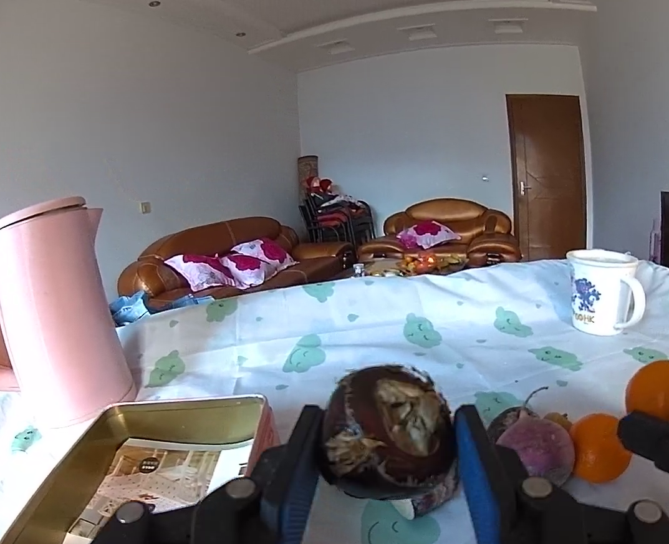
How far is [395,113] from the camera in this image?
432.0 centimetres

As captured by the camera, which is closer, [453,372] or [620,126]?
[453,372]

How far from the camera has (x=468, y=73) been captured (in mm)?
3897

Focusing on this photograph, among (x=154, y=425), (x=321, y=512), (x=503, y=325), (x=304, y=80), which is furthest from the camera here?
(x=304, y=80)

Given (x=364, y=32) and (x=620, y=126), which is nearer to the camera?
(x=620, y=126)

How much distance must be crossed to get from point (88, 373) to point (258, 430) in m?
0.230

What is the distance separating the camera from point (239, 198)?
382.9 centimetres

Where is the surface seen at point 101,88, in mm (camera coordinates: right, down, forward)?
(-1812, -1433, 2274)

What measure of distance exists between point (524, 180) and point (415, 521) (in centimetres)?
445.1

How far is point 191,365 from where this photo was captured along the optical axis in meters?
0.430

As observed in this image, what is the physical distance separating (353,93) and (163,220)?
2.874m

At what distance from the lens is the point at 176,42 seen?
2.878 m

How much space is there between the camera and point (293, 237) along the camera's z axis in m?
4.042

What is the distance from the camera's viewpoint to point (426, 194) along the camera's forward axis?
4351 mm

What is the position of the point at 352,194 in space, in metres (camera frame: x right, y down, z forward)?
(0.210, -0.963, 4.706)

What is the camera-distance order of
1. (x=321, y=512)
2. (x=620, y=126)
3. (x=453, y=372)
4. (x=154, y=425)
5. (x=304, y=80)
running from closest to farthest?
(x=321, y=512) → (x=154, y=425) → (x=453, y=372) → (x=620, y=126) → (x=304, y=80)

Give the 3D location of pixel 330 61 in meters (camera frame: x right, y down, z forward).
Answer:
(-0.143, -2.717, 4.390)

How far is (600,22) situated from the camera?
2.481 meters

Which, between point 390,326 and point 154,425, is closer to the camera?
point 154,425

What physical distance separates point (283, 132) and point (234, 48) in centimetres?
130.4

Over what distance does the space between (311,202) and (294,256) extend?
1054 millimetres

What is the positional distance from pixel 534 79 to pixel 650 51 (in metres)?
1.924

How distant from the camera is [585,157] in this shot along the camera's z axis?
355.0 centimetres
